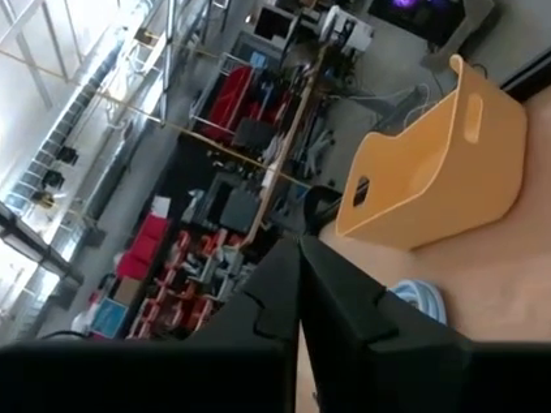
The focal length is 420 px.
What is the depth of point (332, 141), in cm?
444.1
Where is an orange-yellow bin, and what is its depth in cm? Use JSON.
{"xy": [442, 171], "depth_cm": 31.6}
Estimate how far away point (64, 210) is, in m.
3.893
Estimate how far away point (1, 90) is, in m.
3.210
